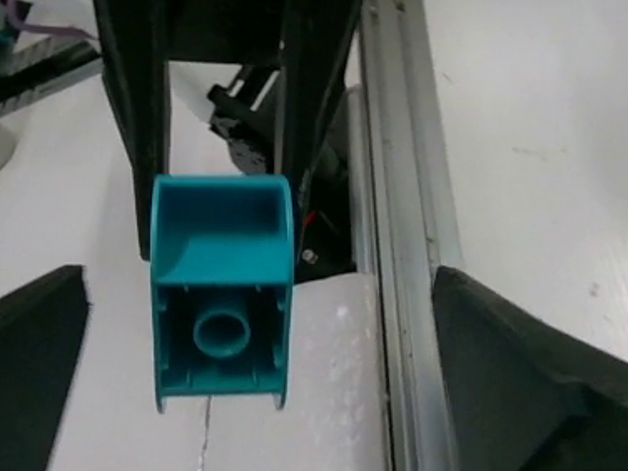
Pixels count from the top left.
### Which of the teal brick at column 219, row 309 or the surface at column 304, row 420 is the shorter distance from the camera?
I'd say the teal brick at column 219, row 309.

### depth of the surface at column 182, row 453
Looks like 52 cm.

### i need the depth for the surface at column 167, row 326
Depth: 16 cm.

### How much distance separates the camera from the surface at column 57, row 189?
Somewhere near 79 cm.

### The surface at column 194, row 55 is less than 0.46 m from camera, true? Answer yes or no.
Yes.

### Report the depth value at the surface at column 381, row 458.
About 44 cm from the camera.

